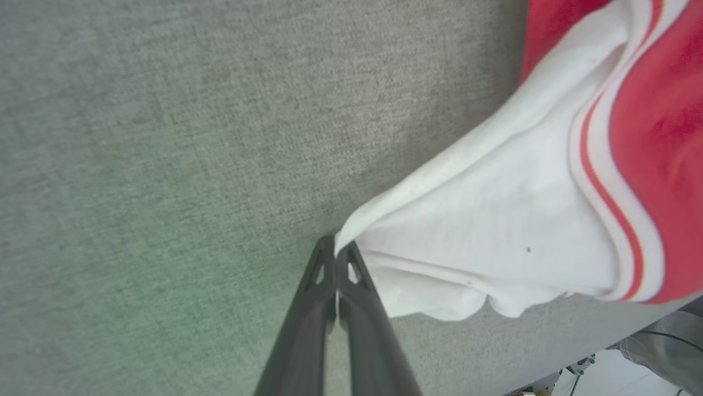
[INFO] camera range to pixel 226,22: 0.084 metres.
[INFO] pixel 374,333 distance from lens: 0.064 metres.
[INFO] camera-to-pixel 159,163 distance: 0.087 metres.
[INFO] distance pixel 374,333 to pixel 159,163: 0.078 metres.
